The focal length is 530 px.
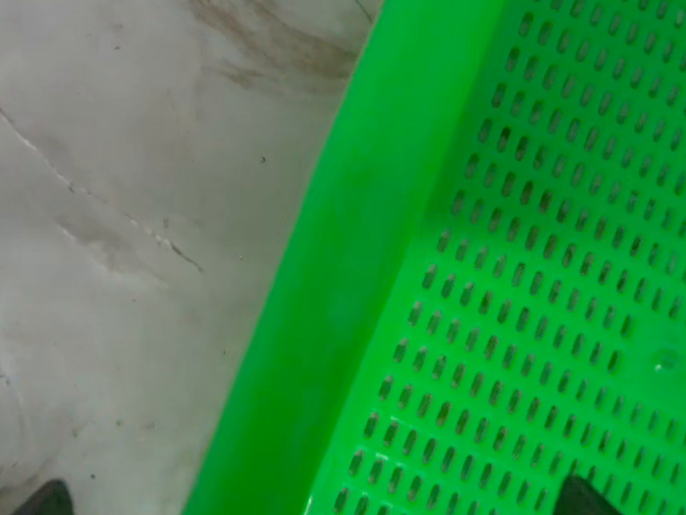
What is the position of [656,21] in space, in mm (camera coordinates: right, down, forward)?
(102, -72, 173)

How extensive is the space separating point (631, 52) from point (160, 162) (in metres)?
0.15

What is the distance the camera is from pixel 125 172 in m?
0.16

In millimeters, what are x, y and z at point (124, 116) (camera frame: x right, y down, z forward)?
(-68, -41, 158)

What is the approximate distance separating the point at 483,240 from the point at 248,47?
0.308 ft

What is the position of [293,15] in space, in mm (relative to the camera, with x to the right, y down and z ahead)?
(-16, -72, 163)

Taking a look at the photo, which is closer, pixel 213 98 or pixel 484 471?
pixel 213 98

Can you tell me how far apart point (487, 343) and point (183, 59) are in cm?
12.7

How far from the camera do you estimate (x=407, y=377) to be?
17.2 cm

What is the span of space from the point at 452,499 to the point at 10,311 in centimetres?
14.9

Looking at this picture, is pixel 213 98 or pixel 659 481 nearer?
pixel 213 98

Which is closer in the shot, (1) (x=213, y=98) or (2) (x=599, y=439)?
(1) (x=213, y=98)

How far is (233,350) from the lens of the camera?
16.9 centimetres

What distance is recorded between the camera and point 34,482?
164 mm

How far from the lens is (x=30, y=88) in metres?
0.15

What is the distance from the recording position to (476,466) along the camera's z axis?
0.18 metres

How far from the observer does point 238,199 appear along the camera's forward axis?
0.17 meters

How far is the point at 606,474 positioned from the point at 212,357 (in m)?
0.13

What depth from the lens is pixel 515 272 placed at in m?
0.18

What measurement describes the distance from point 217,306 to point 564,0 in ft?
0.47

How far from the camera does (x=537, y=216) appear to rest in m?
0.17
